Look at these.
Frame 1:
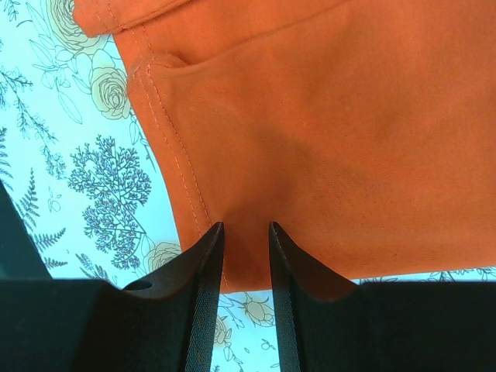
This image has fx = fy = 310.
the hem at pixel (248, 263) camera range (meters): 0.160
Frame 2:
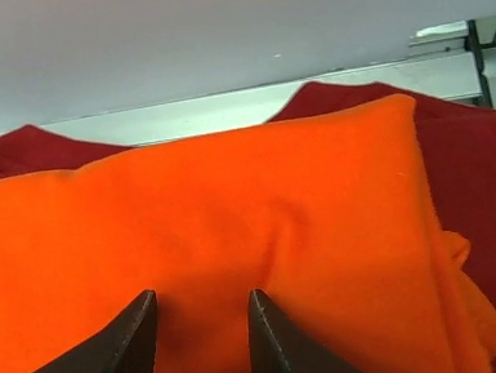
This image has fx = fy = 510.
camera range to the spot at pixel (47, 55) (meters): 0.205
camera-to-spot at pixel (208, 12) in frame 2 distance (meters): 0.194
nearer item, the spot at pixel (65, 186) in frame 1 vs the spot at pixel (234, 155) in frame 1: spot at pixel (234, 155) in frame 1
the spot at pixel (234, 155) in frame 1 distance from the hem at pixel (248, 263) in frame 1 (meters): 0.058
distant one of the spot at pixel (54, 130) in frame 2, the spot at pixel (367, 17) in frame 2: spot at pixel (54, 130) in frame 2
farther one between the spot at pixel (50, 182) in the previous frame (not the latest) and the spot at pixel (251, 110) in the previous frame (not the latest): spot at pixel (50, 182) in the previous frame (not the latest)
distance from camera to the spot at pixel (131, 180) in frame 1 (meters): 0.171
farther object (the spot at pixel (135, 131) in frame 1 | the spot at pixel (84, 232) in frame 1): spot at pixel (84, 232) in frame 1
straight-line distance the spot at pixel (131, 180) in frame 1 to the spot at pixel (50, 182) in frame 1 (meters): 0.063
